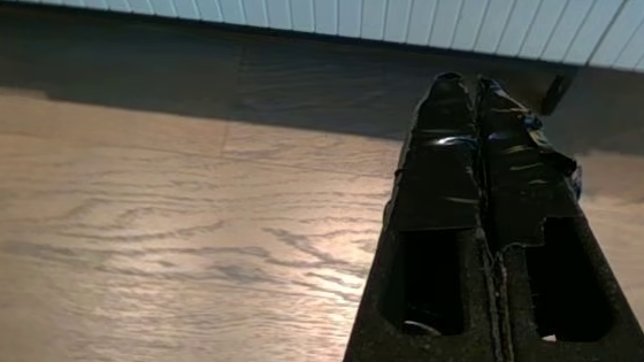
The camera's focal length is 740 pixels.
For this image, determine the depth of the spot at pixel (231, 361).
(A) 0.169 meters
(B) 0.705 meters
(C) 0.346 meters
(B) 0.705 meters
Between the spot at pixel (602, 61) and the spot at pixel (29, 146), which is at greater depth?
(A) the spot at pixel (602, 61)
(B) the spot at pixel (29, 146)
(B) the spot at pixel (29, 146)
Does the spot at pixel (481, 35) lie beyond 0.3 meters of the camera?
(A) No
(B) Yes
(B) Yes
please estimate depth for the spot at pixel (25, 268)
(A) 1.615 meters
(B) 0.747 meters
(B) 0.747 meters
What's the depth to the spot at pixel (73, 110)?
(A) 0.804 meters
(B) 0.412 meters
(A) 0.804 meters
